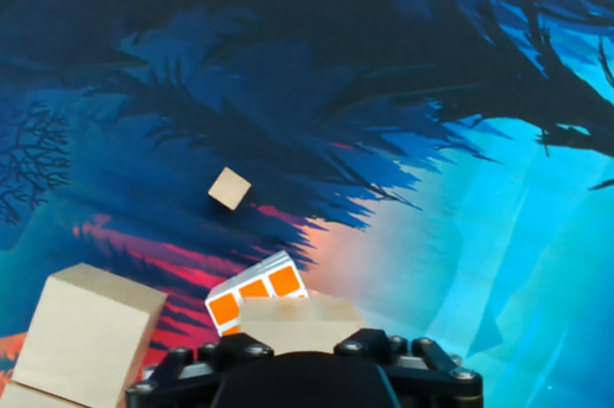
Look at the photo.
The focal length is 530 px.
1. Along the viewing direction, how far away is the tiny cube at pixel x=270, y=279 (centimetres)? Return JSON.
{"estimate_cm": 30.8}
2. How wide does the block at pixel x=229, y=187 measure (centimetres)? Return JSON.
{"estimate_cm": 2.0}
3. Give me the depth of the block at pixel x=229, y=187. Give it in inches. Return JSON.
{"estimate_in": 13.4}
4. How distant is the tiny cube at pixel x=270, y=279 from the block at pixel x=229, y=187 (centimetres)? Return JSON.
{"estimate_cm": 6.9}
